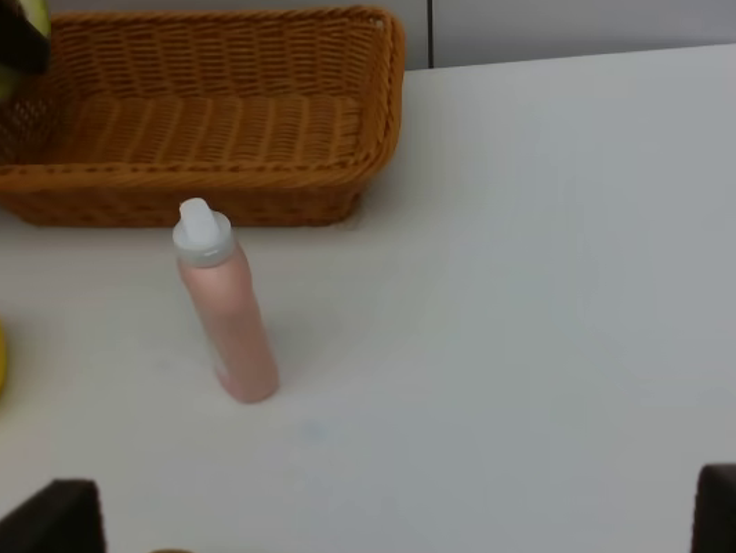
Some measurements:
- which one closer to camera, pixel column 483, row 509 or pixel column 340, row 42? Answer in a sentence.
- In the depth comparison of pixel column 483, row 509 and pixel column 340, row 42, the closer one is pixel column 483, row 509.
- What's the distance to pixel column 728, row 378 from the camera position? Answer in a sentence.
- Pixel column 728, row 378 is at a depth of 44.3 centimeters.
- How far is pixel column 680, row 418 from where the picture was taken? Answer in a sentence.
- In this image, the depth of pixel column 680, row 418 is roughly 42.9 centimeters.
- Do you think pixel column 402, row 156 or pixel column 662, row 472 is closer to the camera? Answer in a sentence.
- Of pixel column 662, row 472 and pixel column 402, row 156, the one nearer the lens is pixel column 662, row 472.
- depth of pixel column 312, row 277
Answer in a sentence.
- From where the picture was taken, pixel column 312, row 277 is about 52.5 centimeters away.
